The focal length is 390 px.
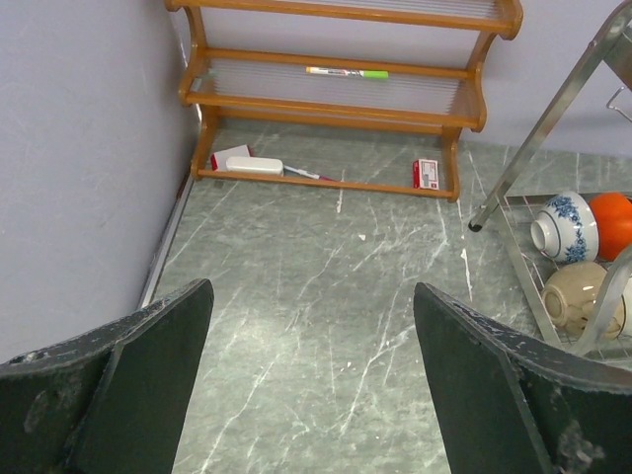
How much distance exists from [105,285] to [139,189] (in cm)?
15.6

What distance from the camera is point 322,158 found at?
773 mm

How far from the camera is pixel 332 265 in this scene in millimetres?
648

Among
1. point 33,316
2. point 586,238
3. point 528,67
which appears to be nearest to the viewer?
point 33,316

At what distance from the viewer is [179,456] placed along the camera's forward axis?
0.492 metres

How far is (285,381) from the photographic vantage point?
0.546m

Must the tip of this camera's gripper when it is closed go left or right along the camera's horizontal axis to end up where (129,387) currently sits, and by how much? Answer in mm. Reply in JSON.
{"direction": "left", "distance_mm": 44}

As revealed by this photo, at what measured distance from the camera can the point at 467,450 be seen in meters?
0.097

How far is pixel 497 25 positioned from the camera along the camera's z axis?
0.526 meters

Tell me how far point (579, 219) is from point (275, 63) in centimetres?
55.0

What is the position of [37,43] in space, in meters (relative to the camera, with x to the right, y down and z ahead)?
(-0.263, -0.186, 0.362)

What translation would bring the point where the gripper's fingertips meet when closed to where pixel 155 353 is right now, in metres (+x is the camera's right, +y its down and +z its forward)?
(-0.043, 0.011, -0.048)

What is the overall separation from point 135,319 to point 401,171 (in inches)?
28.07

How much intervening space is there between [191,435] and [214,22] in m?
0.651

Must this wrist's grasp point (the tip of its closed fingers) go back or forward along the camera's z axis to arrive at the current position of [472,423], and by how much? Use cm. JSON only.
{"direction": "back", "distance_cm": 5.6}

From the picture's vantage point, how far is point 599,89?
696 mm

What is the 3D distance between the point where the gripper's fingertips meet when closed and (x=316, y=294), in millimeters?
474

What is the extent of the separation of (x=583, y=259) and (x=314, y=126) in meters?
0.541

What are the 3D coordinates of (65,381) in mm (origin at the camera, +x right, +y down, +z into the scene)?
(-43, 24, 65)

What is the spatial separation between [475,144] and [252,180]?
1.552 ft

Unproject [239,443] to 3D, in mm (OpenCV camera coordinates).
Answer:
(-99, 267, 503)

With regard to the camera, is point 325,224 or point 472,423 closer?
point 472,423

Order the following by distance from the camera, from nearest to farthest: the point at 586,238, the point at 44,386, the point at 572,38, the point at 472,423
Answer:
the point at 44,386 → the point at 472,423 → the point at 586,238 → the point at 572,38

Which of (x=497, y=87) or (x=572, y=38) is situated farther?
(x=497, y=87)

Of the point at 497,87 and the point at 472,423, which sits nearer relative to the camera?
the point at 472,423

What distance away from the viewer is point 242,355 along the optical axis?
0.564 m

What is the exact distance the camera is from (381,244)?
674 millimetres
